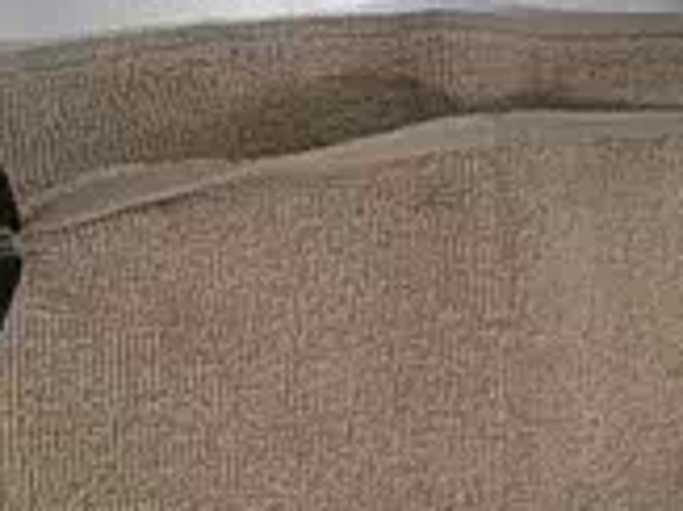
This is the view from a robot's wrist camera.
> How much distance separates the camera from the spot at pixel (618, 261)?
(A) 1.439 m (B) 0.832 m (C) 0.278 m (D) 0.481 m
(C)
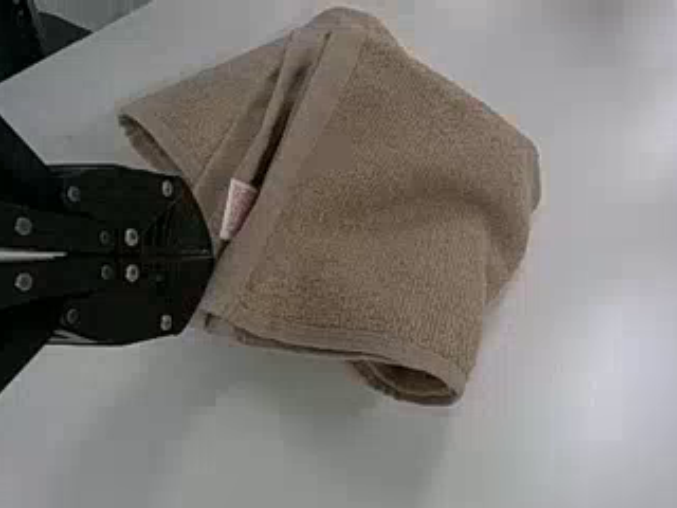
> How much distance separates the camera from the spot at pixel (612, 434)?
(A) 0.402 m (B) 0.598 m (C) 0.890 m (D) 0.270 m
(D)
